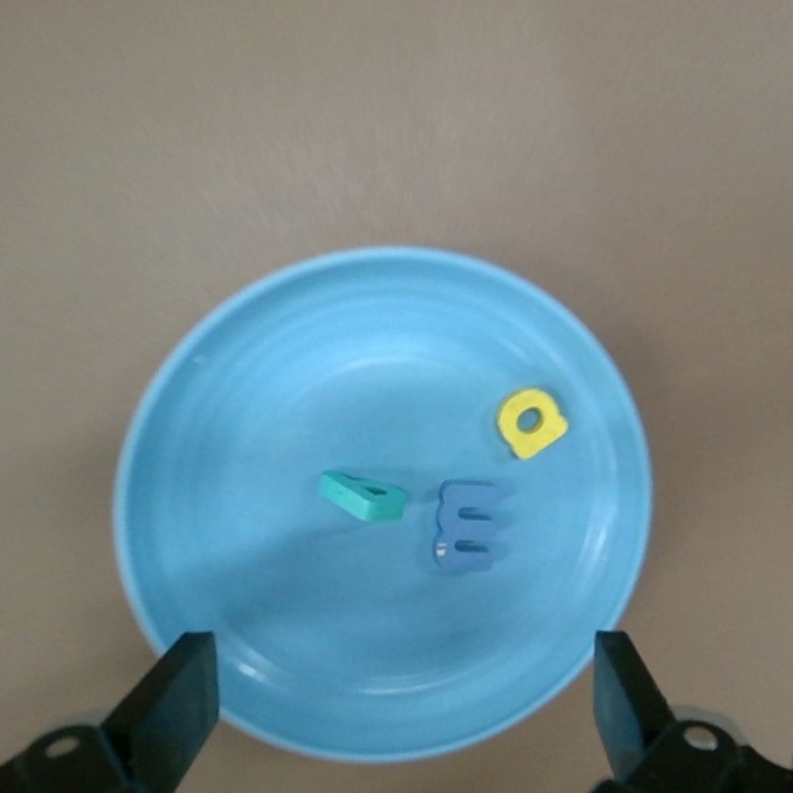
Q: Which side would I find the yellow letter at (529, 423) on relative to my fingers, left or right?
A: The yellow letter at (529, 423)? right.
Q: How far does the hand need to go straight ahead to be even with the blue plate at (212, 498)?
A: That'd be 3.1 in.
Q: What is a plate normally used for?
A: It is normally used for serving or holding food.
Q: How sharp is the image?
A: The image is a little soft and grainy, but the main objects are clear.
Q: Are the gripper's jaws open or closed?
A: Open
